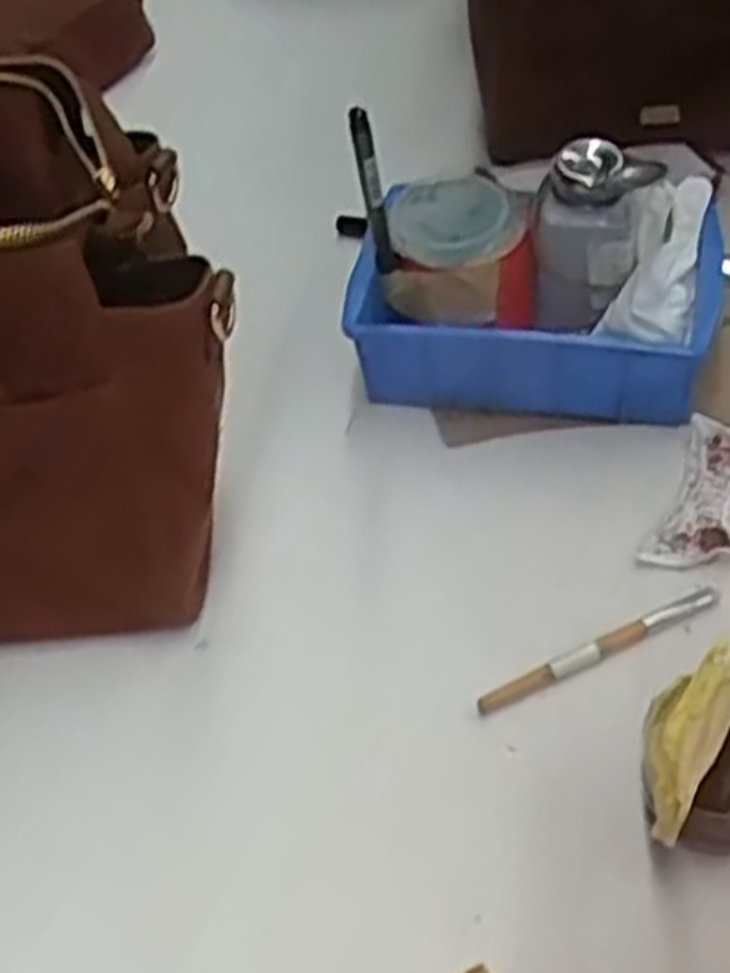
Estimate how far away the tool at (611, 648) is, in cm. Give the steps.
Edge pixels: (477, 710), (717, 591)
True span across the view ≈ 12.8 cm
Apparent span = √((717 − 477)² + (710 − 591)²) = 268 px
Focal length ≈ 1160 px
Depth = focal length × true span ÷ apparent span = 1160 × 12.8 ÷ 268 = 55.4 cm
